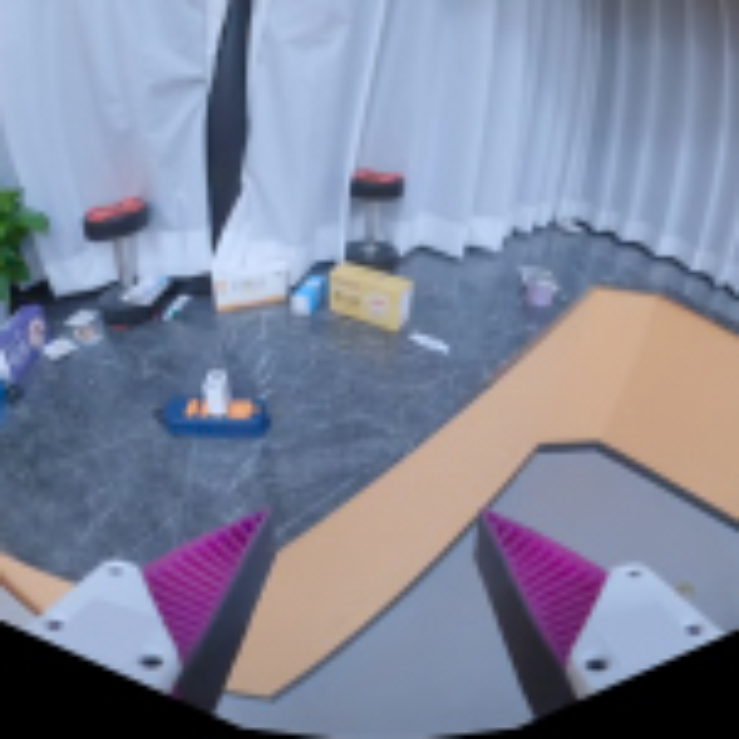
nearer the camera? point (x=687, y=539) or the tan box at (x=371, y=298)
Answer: The tan box at (x=371, y=298), I think.
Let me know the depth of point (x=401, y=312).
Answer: Its depth is about 90.8 cm.
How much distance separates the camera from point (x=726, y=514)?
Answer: I'd say 139.0 cm.
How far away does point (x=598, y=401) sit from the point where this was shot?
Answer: Depth: 165.3 cm.
